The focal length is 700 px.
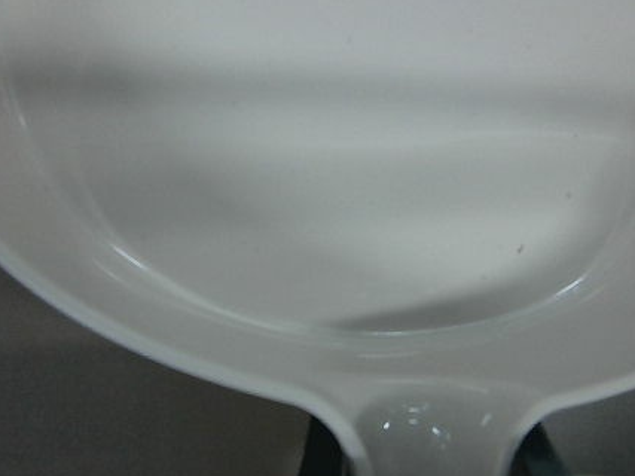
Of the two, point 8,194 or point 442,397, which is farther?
point 8,194

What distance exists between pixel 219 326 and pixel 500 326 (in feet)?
0.25

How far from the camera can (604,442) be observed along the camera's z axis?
0.21 metres

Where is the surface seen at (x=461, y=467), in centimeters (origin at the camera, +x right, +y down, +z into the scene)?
(2.6, 4.1, 12.2)

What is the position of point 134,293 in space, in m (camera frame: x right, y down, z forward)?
(-0.045, 0.014, 0.176)

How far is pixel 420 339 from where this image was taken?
18.9 centimetres

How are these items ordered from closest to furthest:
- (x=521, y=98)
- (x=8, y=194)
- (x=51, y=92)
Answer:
(x=8, y=194)
(x=51, y=92)
(x=521, y=98)

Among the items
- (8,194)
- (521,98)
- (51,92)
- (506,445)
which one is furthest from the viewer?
(521,98)

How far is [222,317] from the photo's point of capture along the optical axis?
0.19 meters

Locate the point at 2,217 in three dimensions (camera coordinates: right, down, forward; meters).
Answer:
(-0.068, -0.004, 0.156)

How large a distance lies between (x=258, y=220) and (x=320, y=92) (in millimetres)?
41

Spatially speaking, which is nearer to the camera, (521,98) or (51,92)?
(51,92)

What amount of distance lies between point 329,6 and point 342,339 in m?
0.10

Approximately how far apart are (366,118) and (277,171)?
0.101ft

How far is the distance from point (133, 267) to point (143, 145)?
0.03 meters

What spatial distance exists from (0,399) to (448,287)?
0.12m

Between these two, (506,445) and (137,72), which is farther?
(137,72)

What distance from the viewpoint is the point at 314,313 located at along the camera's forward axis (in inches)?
7.60

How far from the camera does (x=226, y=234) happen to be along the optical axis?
19.3 cm

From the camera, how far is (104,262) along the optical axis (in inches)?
7.09

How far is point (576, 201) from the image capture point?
0.21 meters

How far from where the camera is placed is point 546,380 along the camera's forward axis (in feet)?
0.49

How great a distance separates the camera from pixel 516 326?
18.7 cm
